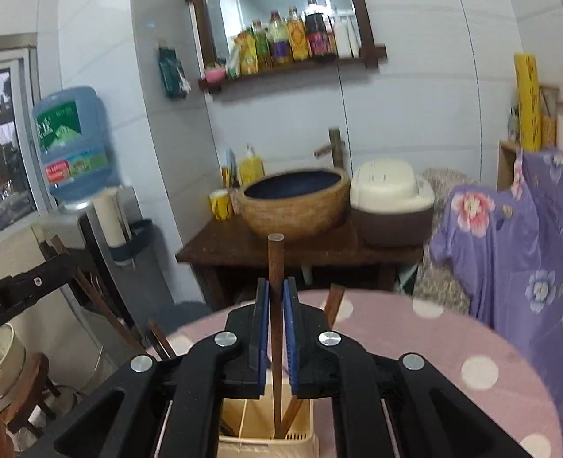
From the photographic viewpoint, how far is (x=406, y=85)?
2.871 feet

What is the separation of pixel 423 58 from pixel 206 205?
1.082 metres

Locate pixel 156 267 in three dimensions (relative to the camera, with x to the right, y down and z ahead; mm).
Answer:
(-510, 161, 1022)

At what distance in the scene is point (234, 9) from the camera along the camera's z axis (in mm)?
875

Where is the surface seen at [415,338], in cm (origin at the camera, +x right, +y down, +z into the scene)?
(24.1, 19.9, 41.8)

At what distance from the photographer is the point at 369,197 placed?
0.637m

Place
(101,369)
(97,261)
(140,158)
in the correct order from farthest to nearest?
1. (101,369)
2. (140,158)
3. (97,261)

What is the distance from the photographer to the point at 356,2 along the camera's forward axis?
2.416ft

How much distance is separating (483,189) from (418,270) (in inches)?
12.57

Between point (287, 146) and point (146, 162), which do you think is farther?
point (287, 146)

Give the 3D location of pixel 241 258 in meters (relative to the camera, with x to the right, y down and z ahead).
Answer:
(-0.124, 0.091, 0.826)

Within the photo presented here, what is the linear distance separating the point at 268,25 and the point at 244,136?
19.44 inches

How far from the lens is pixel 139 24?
64.3cm

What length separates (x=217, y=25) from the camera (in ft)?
3.045

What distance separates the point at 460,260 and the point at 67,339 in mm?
1437

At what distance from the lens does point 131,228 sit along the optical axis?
863 millimetres

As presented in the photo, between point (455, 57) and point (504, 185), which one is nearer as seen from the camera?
point (455, 57)

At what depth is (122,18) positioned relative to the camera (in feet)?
1.990

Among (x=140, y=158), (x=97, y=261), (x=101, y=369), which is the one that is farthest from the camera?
(x=101, y=369)

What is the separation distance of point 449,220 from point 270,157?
2.525ft

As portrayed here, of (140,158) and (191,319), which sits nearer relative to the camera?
(140,158)

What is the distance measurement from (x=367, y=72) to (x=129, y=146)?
3.069ft

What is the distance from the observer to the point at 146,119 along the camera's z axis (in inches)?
30.14
